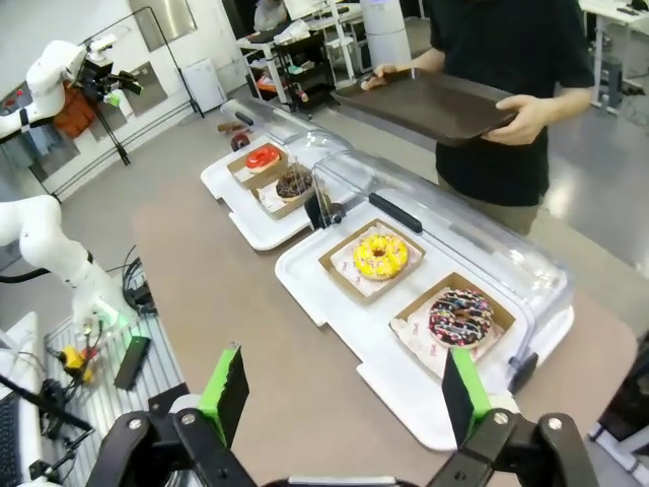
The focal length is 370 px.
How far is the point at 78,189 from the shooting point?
3616mm

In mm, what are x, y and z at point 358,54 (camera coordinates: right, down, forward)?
(337, -1998, 3338)

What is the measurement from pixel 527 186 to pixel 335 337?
0.603 meters

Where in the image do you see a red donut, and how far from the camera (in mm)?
(264,156), 957 mm

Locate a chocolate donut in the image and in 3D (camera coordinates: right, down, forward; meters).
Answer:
(294, 184), at (-0.070, -0.155, 0.833)

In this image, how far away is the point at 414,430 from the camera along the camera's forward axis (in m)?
0.421

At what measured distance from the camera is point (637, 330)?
1170mm

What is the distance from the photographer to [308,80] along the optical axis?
120.82 inches

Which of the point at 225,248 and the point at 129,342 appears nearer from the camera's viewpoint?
the point at 225,248

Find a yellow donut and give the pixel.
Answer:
(381, 256)

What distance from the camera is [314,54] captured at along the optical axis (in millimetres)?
3178

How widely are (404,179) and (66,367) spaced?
925 mm

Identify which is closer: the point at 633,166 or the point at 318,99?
the point at 633,166

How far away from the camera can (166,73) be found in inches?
144.54

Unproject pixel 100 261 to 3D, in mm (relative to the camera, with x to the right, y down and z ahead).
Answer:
(-1687, 72, 2404)

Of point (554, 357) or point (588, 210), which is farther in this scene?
point (588, 210)

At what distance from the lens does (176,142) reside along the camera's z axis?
353.3 cm

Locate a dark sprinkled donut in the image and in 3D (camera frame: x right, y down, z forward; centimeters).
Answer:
[462, 318], at (20.1, 9.7, 50.5)

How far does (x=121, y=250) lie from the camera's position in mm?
2440

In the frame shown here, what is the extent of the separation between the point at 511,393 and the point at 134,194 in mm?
3317

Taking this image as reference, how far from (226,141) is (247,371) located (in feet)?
9.787
